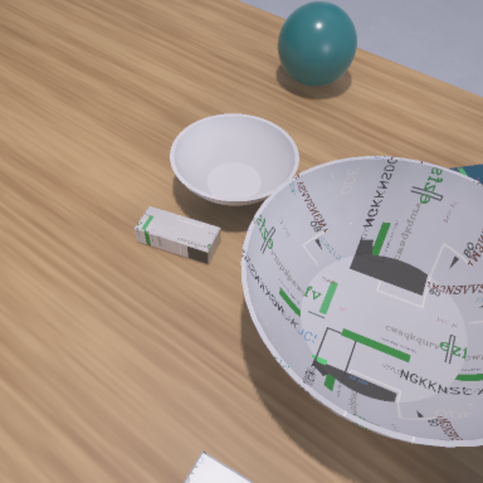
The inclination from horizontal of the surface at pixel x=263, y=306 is 59°.
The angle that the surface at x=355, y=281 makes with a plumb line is 90°.
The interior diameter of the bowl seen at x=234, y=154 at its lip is 0.08 m.
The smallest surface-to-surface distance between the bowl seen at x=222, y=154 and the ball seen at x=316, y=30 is 0.07 m.
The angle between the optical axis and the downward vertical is 38°.
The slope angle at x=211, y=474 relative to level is 0°.
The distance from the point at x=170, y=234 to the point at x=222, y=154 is 0.09 m.
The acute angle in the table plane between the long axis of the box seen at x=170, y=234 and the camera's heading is 72°.
